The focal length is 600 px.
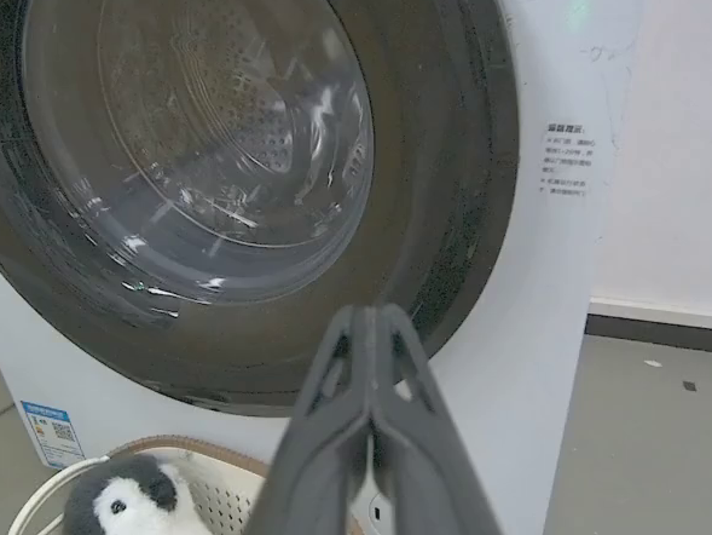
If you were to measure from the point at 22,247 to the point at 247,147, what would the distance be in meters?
0.23

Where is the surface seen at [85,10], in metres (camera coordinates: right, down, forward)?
(-0.212, -0.201, 0.467)

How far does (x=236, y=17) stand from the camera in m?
0.44

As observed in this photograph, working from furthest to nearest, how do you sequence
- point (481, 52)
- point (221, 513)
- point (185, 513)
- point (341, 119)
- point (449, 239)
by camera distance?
point (221, 513), point (185, 513), point (341, 119), point (449, 239), point (481, 52)

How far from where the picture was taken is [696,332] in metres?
0.96

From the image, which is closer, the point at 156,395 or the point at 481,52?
the point at 481,52

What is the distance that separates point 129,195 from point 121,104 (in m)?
0.09

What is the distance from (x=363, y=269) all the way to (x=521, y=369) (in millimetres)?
151

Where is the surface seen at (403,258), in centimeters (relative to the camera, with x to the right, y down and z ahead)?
(3.3, -0.7, 42.4)

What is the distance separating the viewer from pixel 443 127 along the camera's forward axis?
1.223ft

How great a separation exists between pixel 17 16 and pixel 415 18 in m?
0.32

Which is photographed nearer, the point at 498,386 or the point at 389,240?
the point at 389,240

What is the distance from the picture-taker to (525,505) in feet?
1.78

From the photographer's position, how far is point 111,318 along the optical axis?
1.762ft

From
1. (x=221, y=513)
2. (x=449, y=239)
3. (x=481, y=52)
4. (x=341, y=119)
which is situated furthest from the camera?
(x=221, y=513)

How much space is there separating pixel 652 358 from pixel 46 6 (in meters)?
0.95

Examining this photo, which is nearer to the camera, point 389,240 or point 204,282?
point 389,240

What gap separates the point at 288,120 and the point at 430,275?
0.17 m

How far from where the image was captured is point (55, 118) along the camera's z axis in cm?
51.7

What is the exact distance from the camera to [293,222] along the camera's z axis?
1.688ft

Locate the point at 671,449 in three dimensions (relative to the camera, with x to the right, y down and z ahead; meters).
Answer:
(0.429, 0.247, 0.792)

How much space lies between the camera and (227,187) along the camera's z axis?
52.3 centimetres

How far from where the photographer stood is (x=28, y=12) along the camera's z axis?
465mm
